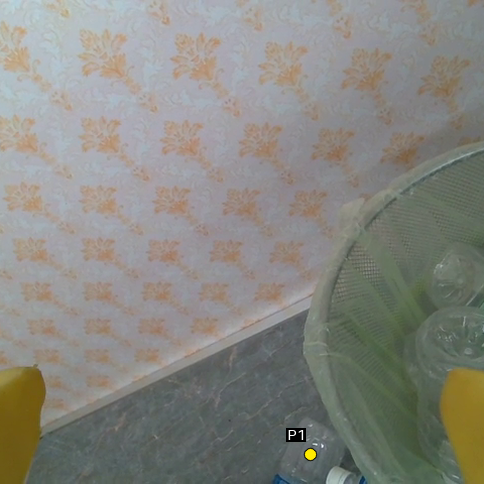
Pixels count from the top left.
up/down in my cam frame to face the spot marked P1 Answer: As shown by the wrist cam, the gripper reaches the spot marked P1 in aim by moving down.
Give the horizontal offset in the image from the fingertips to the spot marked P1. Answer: The off-center distance of the spot marked P1 from the gripper centerline is 0.078m to the right.
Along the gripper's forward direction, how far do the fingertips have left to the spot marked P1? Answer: The approach-axis offset between the TCP and the spot marked P1 is 0.233m.
